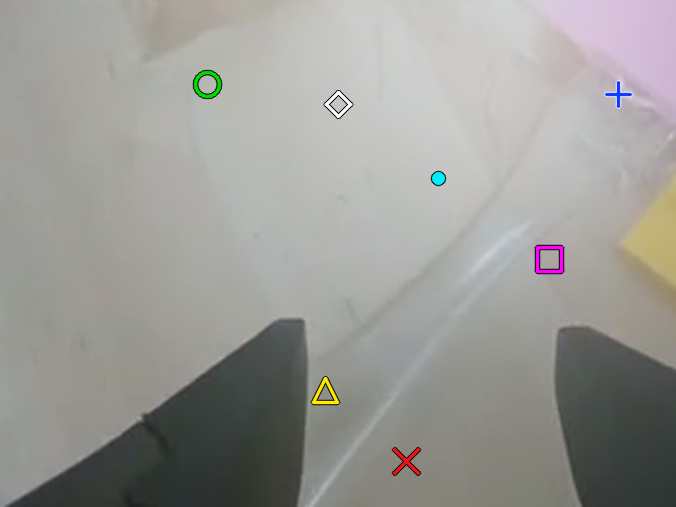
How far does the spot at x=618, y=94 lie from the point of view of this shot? 13.0 centimetres
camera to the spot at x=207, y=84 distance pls 14.1 centimetres
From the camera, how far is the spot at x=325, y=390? 13.0 centimetres
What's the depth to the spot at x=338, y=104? 13.8 centimetres
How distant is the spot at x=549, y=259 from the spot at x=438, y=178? 2.3 centimetres
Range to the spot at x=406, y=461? 12.6 centimetres
